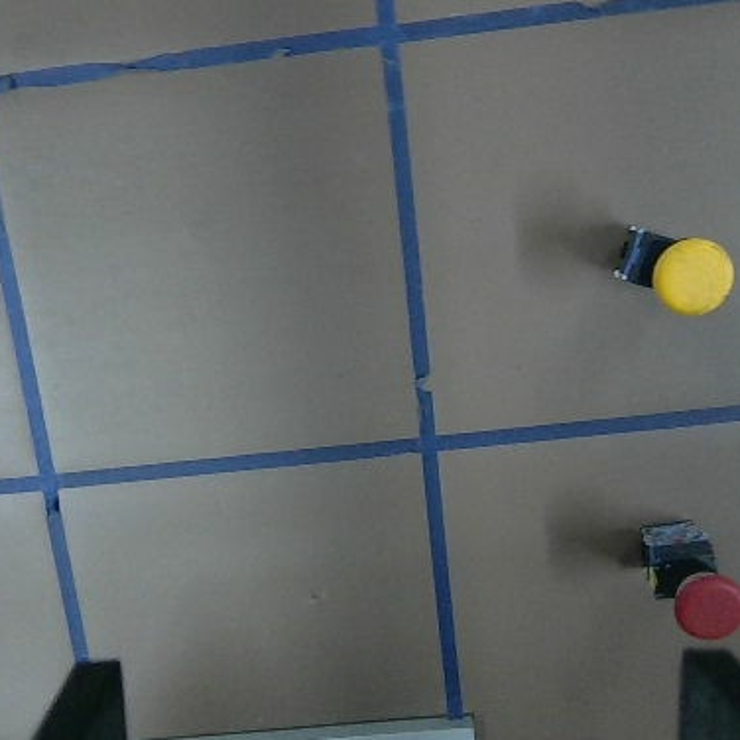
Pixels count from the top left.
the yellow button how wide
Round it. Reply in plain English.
Somewhere near 4 centimetres.
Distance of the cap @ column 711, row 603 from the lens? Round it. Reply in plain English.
Roughly 50 centimetres.
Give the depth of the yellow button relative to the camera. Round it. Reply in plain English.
Roughly 45 centimetres.
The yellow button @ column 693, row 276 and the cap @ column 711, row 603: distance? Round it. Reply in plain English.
Best guess: 18 centimetres.
